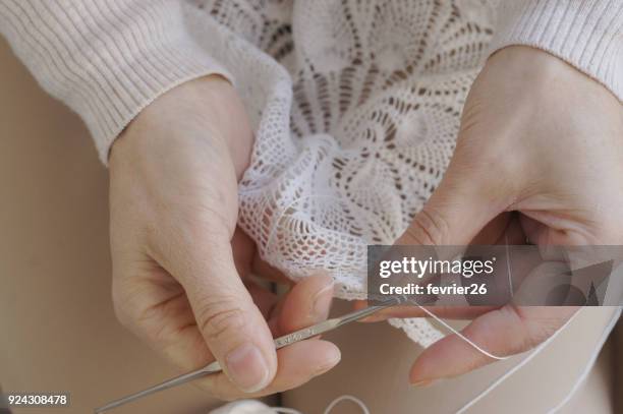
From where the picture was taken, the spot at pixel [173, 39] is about 43 centimeters away.
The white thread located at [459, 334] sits 39 centimeters from the camera.
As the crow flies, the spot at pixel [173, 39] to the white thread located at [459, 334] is 18 centimeters.
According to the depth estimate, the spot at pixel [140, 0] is 43 centimeters from the camera.
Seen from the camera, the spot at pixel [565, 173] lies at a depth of 38 centimeters.
